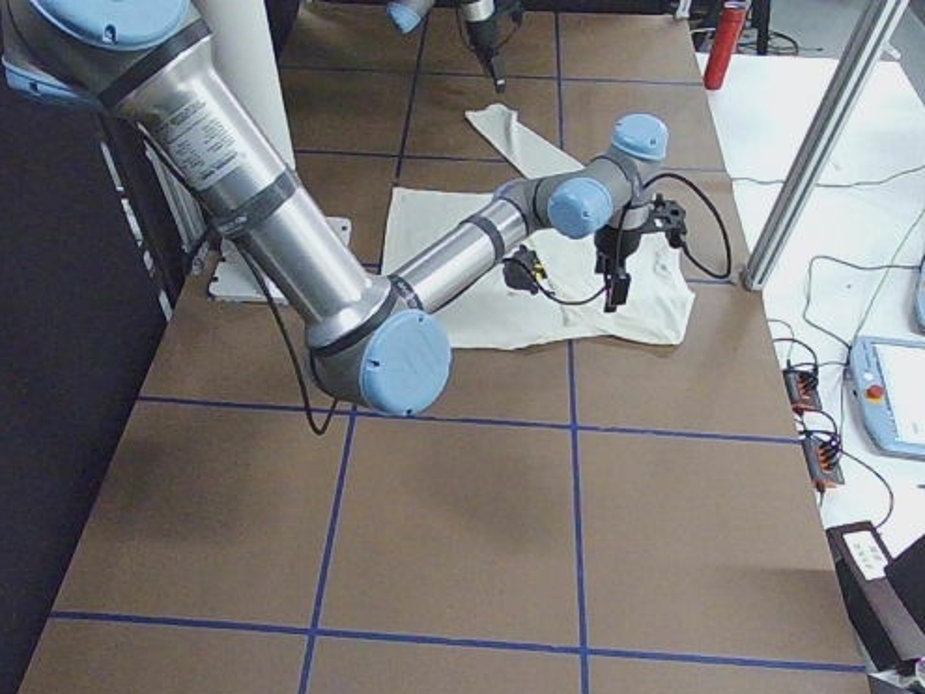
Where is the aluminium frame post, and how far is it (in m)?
(853, 60), 1.059 m
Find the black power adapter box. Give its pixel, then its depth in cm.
(886, 633), 106.7 cm
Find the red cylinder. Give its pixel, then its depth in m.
(729, 30), 1.960 m
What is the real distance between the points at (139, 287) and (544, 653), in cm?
101.0
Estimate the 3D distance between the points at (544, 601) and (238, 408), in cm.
64.2
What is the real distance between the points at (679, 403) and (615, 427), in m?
0.137
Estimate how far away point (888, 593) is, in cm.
108.1
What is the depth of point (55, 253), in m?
1.044
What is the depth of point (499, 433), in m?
1.227
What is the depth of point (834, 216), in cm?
174.7
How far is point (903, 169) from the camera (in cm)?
186.0
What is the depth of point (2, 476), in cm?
97.2
